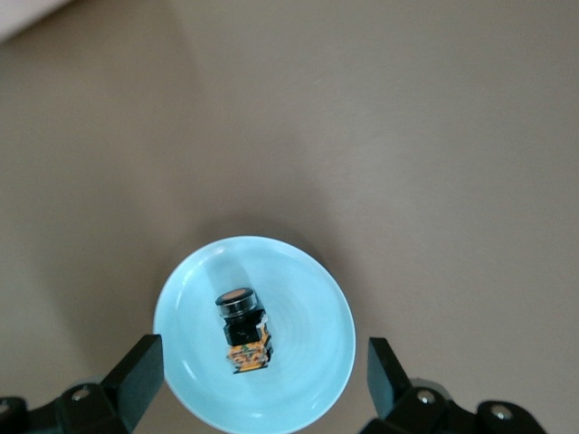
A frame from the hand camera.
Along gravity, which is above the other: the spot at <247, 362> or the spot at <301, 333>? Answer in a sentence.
Of the spot at <247, 362> and the spot at <301, 333>, the spot at <247, 362> is higher.
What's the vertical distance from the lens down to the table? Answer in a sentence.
The lens's height over the table is 31.9 centimeters.
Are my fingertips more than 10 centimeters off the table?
Yep
